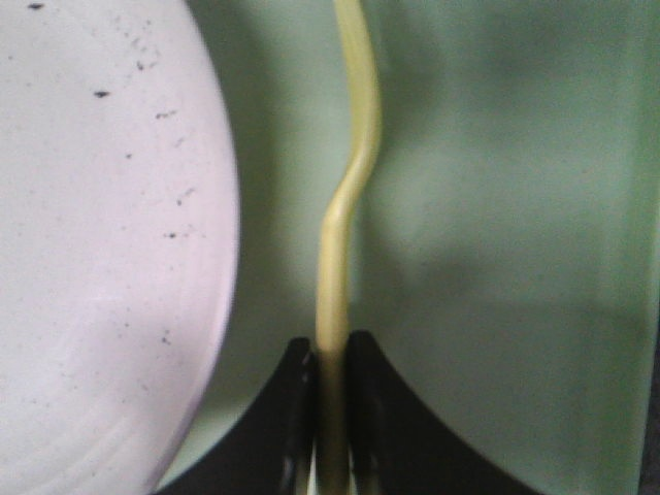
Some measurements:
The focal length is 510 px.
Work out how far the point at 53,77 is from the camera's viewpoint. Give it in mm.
I'd say 133 mm.
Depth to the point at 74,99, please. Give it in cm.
It's 13.4 cm away.
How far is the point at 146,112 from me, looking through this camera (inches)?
The depth is 5.2 in.
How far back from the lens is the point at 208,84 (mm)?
Looks like 118 mm.
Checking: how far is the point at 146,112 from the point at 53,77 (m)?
roughly 0.026 m
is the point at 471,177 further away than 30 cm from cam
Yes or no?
no
